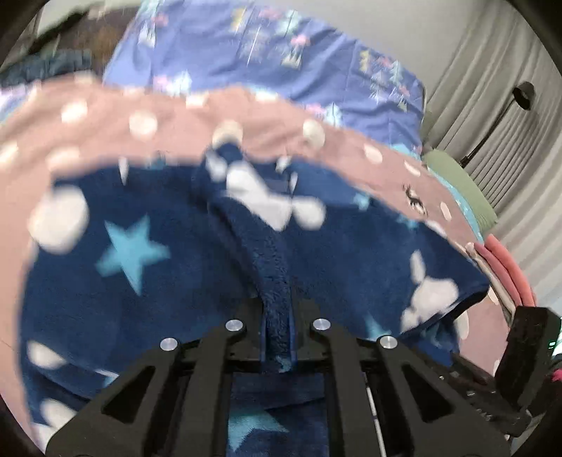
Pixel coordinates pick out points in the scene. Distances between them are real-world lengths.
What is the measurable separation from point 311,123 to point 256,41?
0.518 metres

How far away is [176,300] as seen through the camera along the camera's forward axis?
0.110 meters

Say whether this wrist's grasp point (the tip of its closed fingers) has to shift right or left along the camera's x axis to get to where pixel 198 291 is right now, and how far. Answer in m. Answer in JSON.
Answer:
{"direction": "left", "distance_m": 0.046}

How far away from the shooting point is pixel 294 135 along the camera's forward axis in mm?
444

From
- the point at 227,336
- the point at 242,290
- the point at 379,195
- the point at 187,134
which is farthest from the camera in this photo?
the point at 379,195

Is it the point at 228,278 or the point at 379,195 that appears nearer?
the point at 228,278

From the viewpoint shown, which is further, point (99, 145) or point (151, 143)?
point (151, 143)

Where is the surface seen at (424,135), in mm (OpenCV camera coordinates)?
(943, -593, 1070)

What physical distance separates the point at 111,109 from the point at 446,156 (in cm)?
144.8

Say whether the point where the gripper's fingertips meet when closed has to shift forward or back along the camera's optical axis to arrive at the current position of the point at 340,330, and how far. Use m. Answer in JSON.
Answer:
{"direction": "back", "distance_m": 0.060}

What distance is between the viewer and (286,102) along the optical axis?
1.628 feet

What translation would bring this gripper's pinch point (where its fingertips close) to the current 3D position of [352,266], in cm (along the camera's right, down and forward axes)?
(5.8, -0.4, 3.0)

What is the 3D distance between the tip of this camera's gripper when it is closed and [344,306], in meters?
0.050

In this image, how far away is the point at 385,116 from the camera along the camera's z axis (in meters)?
0.840

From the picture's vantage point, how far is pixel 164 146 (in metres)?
0.348

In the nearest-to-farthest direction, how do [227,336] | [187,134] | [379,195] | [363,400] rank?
[363,400] → [227,336] → [187,134] → [379,195]

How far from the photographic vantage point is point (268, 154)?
42.9 centimetres

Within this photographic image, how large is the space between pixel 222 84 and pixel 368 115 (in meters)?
0.633

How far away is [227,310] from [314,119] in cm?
50.5

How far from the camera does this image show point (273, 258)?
0.112 meters

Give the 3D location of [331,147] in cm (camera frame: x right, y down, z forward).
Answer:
(13.0, -19.4, 49.3)

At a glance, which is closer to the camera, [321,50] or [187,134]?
[187,134]

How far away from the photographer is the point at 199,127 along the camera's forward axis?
42.9 centimetres

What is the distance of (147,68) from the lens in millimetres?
505

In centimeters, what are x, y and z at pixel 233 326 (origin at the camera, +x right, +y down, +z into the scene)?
(-1.7, 3.7, 7.4)

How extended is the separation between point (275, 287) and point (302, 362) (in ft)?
0.141

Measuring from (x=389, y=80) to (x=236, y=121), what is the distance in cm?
88.0
